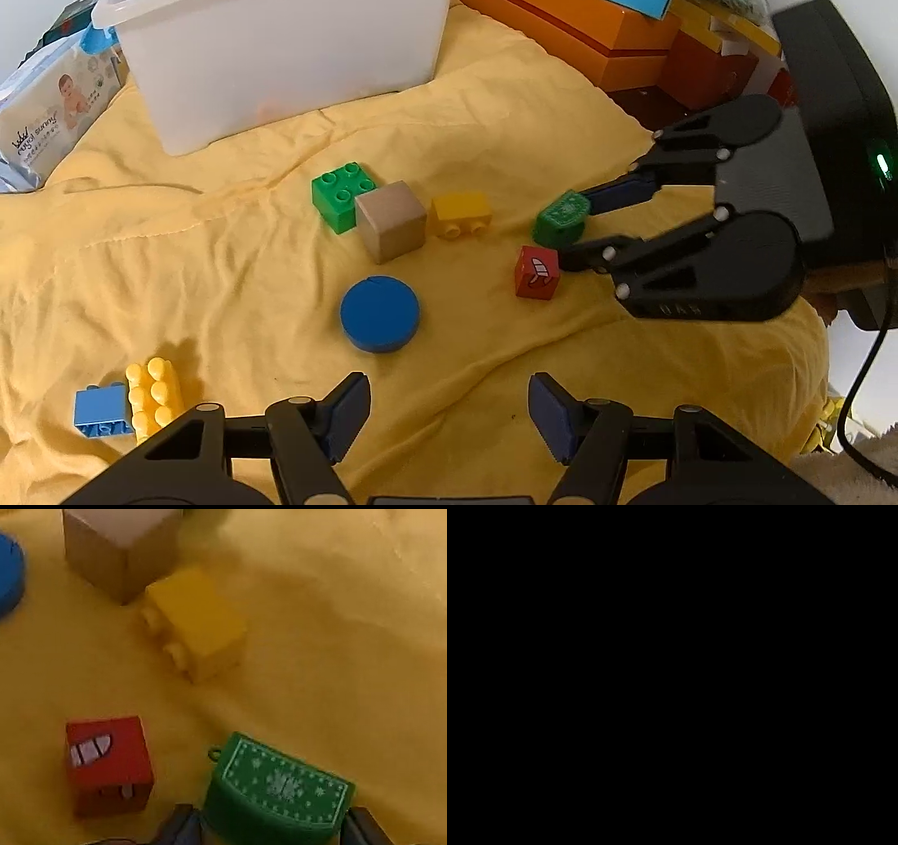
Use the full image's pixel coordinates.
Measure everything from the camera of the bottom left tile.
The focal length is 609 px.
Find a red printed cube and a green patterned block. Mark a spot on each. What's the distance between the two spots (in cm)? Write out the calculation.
Red printed cube: at (109, 768), depth ≈ 15.0 cm
Green patterned block: at (277, 797), depth ≈ 15.4 cm
Offset in the image plane ≈ 4.3 cm
Depth offset = 15.4 - 15.0 = 0.4 cm
Distance = sqrt(offset in the image plane^2 + depth offset^2) = sqrt(4.3^2 + 0.4^2) = 4.3 cm
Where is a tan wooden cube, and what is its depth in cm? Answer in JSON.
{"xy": [120, 533], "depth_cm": 18.4}
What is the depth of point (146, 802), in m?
0.16
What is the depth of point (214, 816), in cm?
16.1
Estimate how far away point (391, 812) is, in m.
0.18
